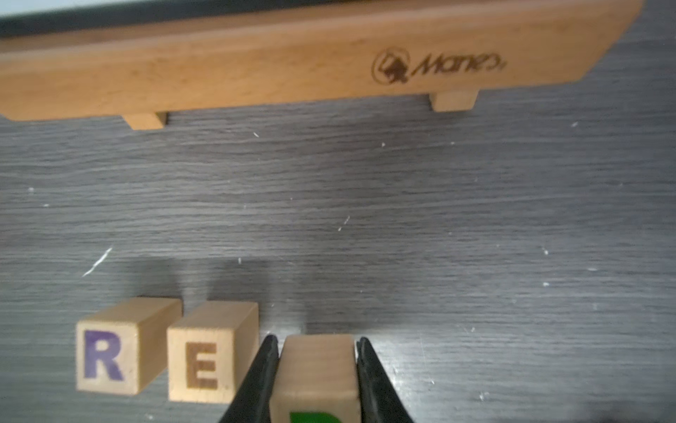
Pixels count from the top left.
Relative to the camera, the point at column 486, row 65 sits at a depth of six centimetres.
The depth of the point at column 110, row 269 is thirteen centimetres.
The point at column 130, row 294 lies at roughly thirteen centimetres from the camera.
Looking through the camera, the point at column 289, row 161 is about twelve centimetres away.
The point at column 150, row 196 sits thirteen centimetres from the camera.
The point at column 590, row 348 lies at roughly eleven centimetres from the camera.
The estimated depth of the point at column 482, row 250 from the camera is eleven centimetres.
